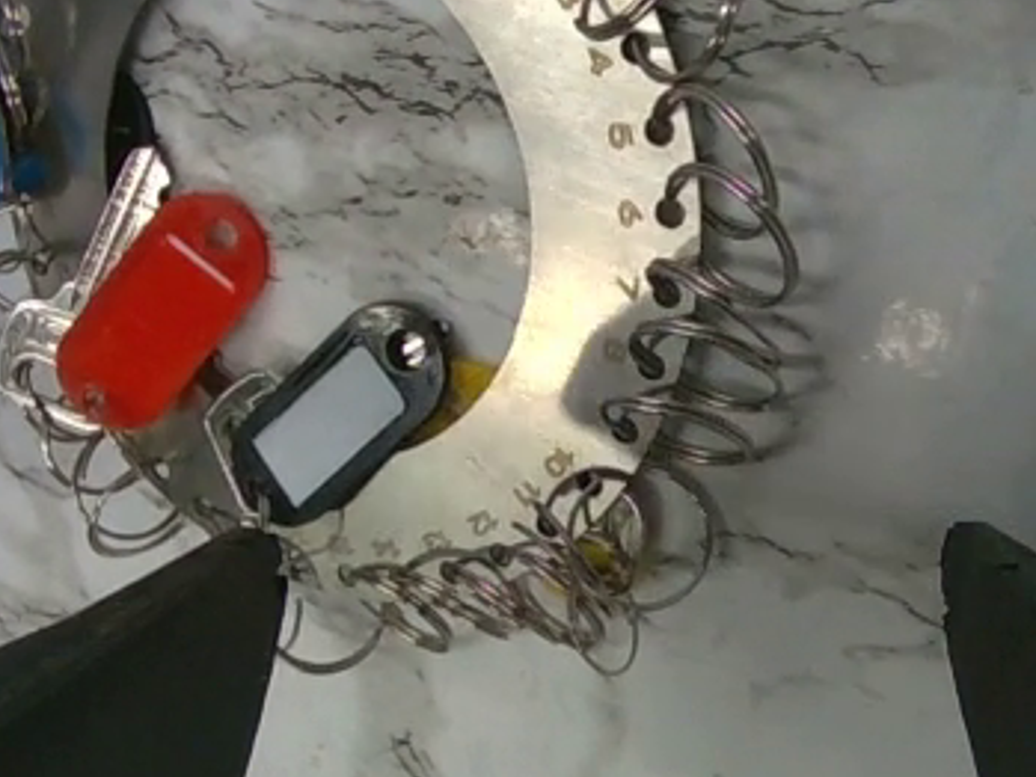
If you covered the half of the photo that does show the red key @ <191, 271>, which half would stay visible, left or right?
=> Right.
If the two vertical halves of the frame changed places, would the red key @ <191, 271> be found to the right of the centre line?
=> Yes.
